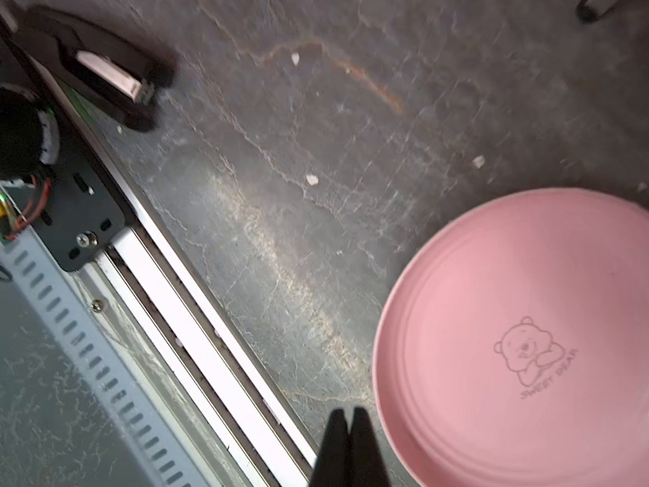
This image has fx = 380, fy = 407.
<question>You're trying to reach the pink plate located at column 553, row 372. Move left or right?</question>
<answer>right</answer>
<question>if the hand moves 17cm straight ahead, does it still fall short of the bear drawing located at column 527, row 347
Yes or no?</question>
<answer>no</answer>
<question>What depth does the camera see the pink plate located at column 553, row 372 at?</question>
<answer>23.2cm</answer>
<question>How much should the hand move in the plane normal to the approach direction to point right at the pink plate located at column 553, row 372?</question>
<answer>right by 13.1cm; down by 9.7cm</answer>
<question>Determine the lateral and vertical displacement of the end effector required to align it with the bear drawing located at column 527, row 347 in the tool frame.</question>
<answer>right by 11.5cm; down by 8.4cm</answer>
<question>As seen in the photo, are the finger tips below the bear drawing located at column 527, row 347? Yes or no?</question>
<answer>yes</answer>
